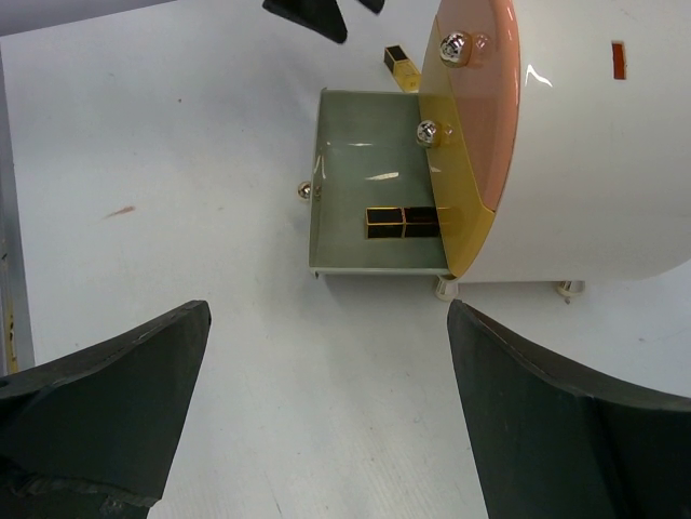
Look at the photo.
Query: What's the distance to the shiny knob at pixel (457, 45) from the camera position? Answer in a sentence.
Result: The shiny knob at pixel (457, 45) is at a depth of 27.4 cm.
Query: how far left or right do the fingers have to go to be in line with the shiny knob at pixel (457, 45)
Answer in a sentence.
Result: The left/right gap between the gripper fingers and the shiny knob at pixel (457, 45) measures 7.8 cm to the right.
